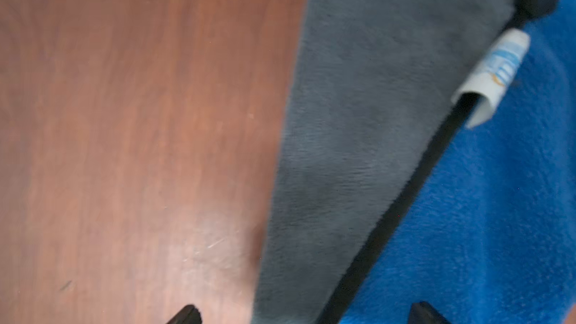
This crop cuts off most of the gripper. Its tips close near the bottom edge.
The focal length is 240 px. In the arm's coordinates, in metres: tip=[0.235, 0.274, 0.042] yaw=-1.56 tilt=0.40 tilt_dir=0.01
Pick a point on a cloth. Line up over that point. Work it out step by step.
Cloth: at (497, 211)
Where the gripper would land: (312, 284)
Error right in the image ≈ 0.088 m
Error up in the image ≈ 0.038 m
Image right, in the arm's axes = (cos(yaw), sin(yaw)) = (cos(-1.56), sin(-1.56)) = (0.011, -1.000)
Image up, in the arm's axes = (-sin(yaw), cos(yaw)) = (1.000, 0.011)
Move = error right * image right + error up * image up = 0.088 * (0.011, -1.000) + 0.038 * (1.000, 0.011) = (0.039, -0.088) m
New position = tip + move = (0.235, 0.274) + (0.039, -0.088) = (0.274, 0.186) m
Distance to move = sqrt(0.039^2 + (-0.088)^2) = 0.096 m
Lined up to begin with (within 0.02 m)? 0.096 >= 0.02, so no
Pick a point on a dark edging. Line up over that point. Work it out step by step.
Dark edging: at (387, 226)
Where the gripper would land: (312, 284)
Error right in the image ≈ 0.036 m
Error up in the image ≈ 0.030 m
Image right, in the arm's axes = (cos(yaw), sin(yaw)) = (cos(-1.56), sin(-1.56)) = (0.011, -1.000)
Image up, in the arm's axes = (-sin(yaw), cos(yaw)) = (1.000, 0.011)
Move = error right * image right + error up * image up = 0.036 * (0.011, -1.000) + 0.030 * (1.000, 0.011) = (0.030, -0.036) m
New position = tip + move = (0.235, 0.274) + (0.030, -0.036) = (0.265, 0.238) m
Distance to move = sqrt(0.030^2 + (-0.036)^2) = 0.047 m
Lined up to begin with (within 0.02 m)? 0.047 >= 0.02, so no
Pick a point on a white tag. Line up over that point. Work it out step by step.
White tag: at (497, 69)
Where the gripper would land: (312, 284)
Error right in the image ≈ 0.074 m
Error up in the image ≈ 0.094 m
Image right, in the arm's axes = (cos(yaw), sin(yaw)) = (cos(-1.56), sin(-1.56)) = (0.011, -1.000)
Image up, in the arm's axes = (-sin(yaw), cos(yaw)) = (1.000, 0.011)
Move = error right * image right + error up * image up = 0.074 * (0.011, -1.000) + 0.094 * (1.000, 0.011) = (0.095, -0.073) m
New position = tip + move = (0.235, 0.274) + (0.095, -0.073) = (0.330, 0.201) m
Distance to move = sqrt(0.095^2 + (-0.073)^2) = 0.120 m
Lined up to begin with (within 0.02 m)? 0.120 >= 0.02, so no
